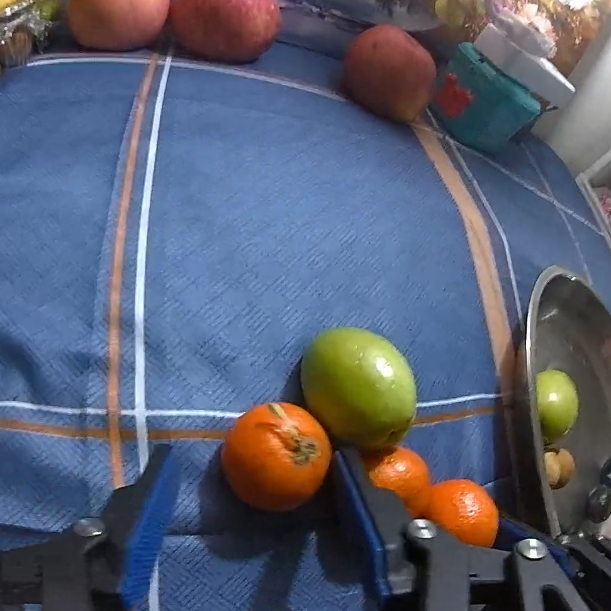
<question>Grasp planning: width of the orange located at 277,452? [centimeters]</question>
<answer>3.3</answer>
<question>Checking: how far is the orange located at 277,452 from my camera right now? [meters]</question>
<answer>0.112</answer>
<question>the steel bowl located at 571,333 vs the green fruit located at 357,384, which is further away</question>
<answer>steel bowl</answer>
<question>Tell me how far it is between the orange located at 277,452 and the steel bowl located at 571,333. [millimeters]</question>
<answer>281</answer>
